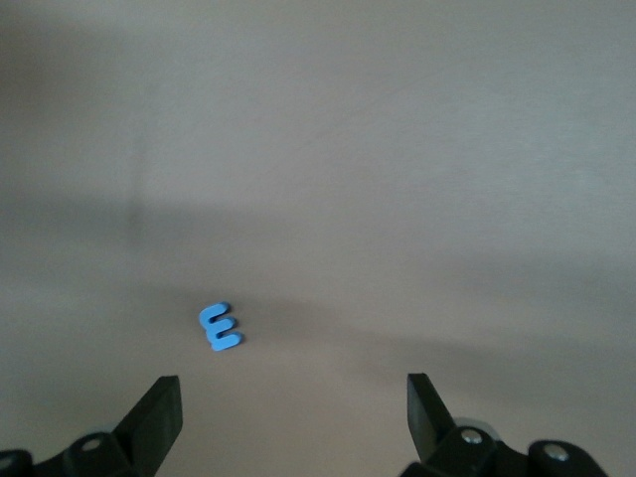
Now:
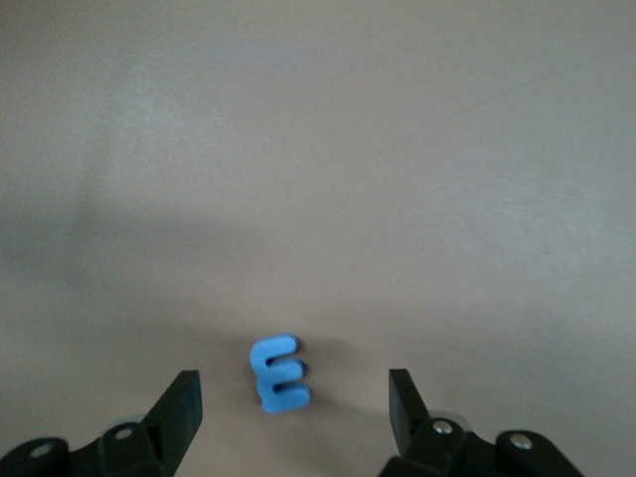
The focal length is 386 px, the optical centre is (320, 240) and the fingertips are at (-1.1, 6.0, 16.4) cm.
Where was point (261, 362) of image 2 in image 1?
[207, 321]
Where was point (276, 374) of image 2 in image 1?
[217, 327]
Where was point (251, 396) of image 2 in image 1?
[206, 342]
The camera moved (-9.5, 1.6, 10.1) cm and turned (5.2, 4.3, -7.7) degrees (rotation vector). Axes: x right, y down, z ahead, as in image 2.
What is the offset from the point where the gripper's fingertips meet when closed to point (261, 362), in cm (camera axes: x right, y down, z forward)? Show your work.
Match in image 1: (207, 321)
Lens distortion: small
With the camera's turn undone = (207, 321) rotated by (-5.2, -4.3, 7.7) degrees = (159, 342)
Shift in x = 159 - 261 = -102 px
Pixels from centre = 159 - 320 = -161 px
Depth = (focal length · move right - pixels from centre · move ahead) / shift = (386 · (-9.5) - (-161) · 10.1) / (-102) = (-3667 - (-1626.1)) / (-102) = -2040.9 / (-102) = 20.0 cm
Right of the camera = (x - centre x) · depth / focal length = (261 - 320) · 20.0 / 386 = -3.1 cm
Down from the camera = (y - centre y) · depth / focal length = (362 - 240) · 20.0 / 386 = 6.3 cm
From the fingertips = (right, down, depth) - fingertips = (-3.1, 6.3, 20.0) - (-1.1, 6.0, 16.4) = (-2.0, 0.3, 3.6) cm
Between the fingers? no
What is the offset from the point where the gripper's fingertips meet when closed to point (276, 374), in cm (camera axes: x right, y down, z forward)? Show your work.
Match in image 1: (217, 327)
Lens distortion: small
With the camera's turn undone = (217, 327) rotated by (-5.2, -4.3, 7.7) degrees = (169, 350)
Shift in x = 169 - 276 = -107 px
Pixels from centre = 169 - 320 = -151 px
Depth = (focal length · move right - pixels from centre · move ahead) / shift = (386 · (-9.5) - (-151) · 10.1) / (-107) = (-3667 - (-1525.1)) / (-107) = -2141.9 / (-107) = 20.0 cm
Right of the camera = (x - centre x) · depth / focal length = (276 - 320) · 20.0 / 386 = -2.3 cm
Down from the camera = (y - centre y) · depth / focal length = (374 - 240) · 20.0 / 386 = 6.9 cm
From the fingertips = (right, down, depth) - fingertips = (-2.3, 6.9, 20.0) - (-1.1, 6.0, 16.4) = (-1.2, 0.9, 3.6) cm
Between the fingers? no
